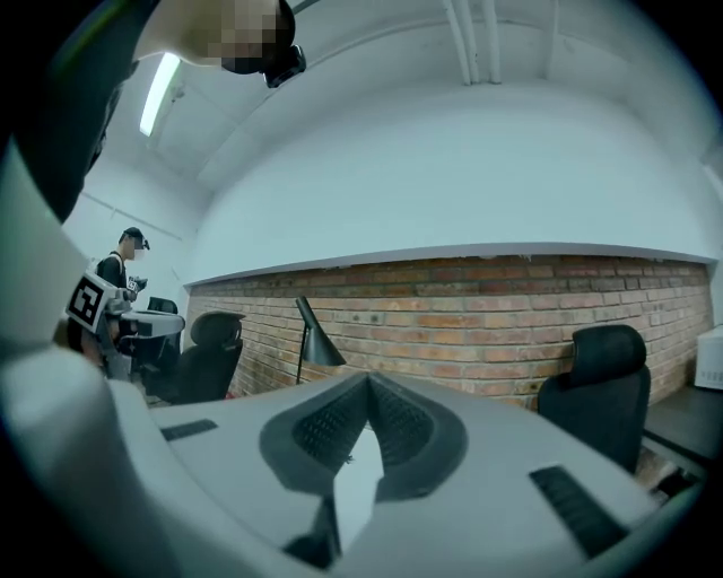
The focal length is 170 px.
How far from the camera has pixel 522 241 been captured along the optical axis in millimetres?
416

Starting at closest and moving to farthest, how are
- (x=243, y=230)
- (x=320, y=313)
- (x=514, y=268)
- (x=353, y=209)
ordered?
(x=514, y=268) < (x=353, y=209) < (x=320, y=313) < (x=243, y=230)

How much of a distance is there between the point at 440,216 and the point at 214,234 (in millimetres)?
2334

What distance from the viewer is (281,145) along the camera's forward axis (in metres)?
1.409

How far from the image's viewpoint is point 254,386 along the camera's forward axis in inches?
35.93

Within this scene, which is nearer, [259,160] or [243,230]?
[243,230]

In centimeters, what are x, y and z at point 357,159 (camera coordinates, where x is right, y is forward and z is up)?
(-4.9, 81.0, 70.7)

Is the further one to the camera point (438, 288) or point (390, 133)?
point (390, 133)

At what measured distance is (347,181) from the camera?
790 mm

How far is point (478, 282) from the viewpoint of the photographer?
57.4 cm

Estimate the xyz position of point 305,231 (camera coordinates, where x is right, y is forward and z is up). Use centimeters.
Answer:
(-30.6, 81.3, 28.5)

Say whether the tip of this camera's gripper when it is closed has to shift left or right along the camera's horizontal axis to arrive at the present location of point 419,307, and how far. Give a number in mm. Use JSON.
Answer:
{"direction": "right", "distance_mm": 212}

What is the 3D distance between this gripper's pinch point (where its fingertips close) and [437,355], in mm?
569

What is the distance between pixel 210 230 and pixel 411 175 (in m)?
2.466

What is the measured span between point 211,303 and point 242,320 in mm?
801

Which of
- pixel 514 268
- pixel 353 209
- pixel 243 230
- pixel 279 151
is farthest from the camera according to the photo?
pixel 279 151

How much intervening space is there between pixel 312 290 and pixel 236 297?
0.861 meters

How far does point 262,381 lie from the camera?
2.925 ft

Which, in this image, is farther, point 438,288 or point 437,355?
point 438,288

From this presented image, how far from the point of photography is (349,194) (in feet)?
2.473

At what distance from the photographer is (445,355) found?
56.2cm

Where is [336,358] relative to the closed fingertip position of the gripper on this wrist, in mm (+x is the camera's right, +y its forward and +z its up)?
(-92, 426, -176)

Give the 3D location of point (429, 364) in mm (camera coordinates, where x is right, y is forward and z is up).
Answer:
(231, 576, -277)

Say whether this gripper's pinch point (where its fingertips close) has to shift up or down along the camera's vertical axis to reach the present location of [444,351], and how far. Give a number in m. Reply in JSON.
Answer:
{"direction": "down", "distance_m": 0.175}

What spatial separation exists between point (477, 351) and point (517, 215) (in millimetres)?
490

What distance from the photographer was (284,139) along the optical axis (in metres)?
1.448

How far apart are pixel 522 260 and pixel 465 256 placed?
0.744ft
